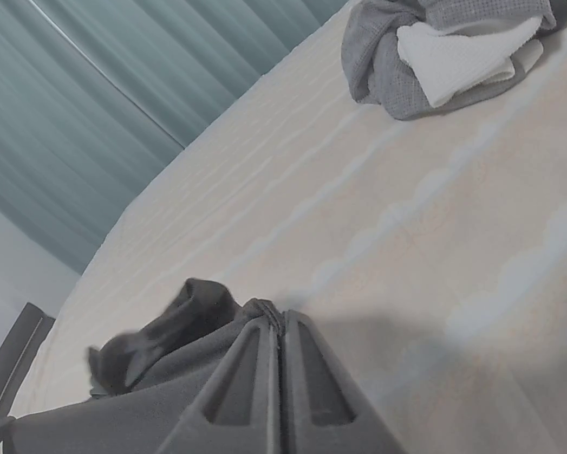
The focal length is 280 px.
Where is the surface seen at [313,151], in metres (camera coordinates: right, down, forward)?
(0.034, -0.082, 0.299)

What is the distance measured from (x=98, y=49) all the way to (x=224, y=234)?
4.834 feet

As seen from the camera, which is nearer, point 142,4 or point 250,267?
point 250,267

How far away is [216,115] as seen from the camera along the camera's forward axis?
1.376 metres

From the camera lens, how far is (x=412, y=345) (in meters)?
0.121

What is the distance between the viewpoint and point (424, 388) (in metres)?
0.106

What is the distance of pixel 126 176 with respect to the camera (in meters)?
1.559

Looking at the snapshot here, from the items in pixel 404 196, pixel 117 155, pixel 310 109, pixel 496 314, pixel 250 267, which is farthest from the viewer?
pixel 117 155

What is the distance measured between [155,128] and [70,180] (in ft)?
2.473

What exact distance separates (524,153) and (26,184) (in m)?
2.389

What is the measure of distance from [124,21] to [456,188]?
62.09 inches

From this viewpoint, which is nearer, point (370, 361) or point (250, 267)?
point (370, 361)

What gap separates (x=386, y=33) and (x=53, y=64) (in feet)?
5.777

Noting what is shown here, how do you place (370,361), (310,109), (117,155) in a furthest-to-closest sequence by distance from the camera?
(117,155) > (310,109) > (370,361)

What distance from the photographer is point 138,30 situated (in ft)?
3.475

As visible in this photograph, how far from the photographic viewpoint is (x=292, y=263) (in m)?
0.214

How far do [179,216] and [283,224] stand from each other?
322 millimetres

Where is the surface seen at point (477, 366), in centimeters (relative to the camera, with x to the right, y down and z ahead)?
(7.6, 5.8, 9.6)

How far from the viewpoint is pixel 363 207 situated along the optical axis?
195mm

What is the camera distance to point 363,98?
285mm

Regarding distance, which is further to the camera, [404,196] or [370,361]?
[404,196]

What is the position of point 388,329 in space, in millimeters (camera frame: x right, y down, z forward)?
(51, 51, 134)

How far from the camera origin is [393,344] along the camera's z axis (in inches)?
5.02
